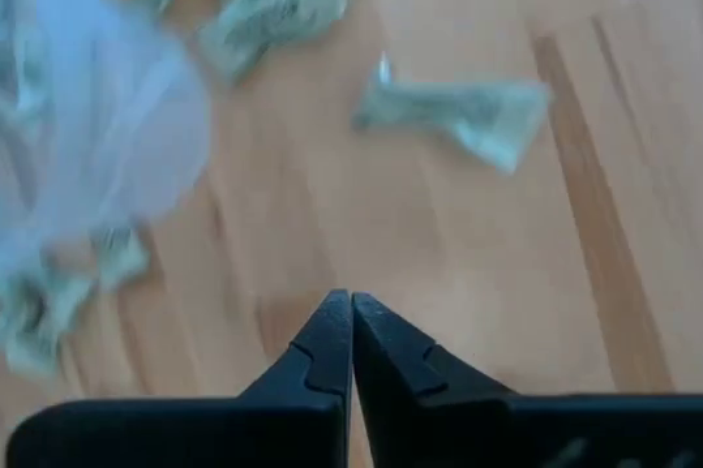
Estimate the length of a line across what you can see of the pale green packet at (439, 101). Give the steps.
Actual span ≈ 6.1 cm
Edges: (370, 80), (536, 131)
Apparent span = √((536 - 370)² + (131 - 80)²) = 174 px
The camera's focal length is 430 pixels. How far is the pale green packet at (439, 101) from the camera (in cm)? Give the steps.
Depth = focal length × actual span / apparent span = 430 × 6.1 / 174 = 15.1 cm
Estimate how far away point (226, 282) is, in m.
0.200
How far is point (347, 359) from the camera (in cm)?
7.1
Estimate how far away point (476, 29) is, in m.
0.145
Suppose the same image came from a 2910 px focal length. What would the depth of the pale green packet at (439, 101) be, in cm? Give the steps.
Depth = focal length × actual span / apparent span = 2910 × 6.1 / 174 = 102.0 cm
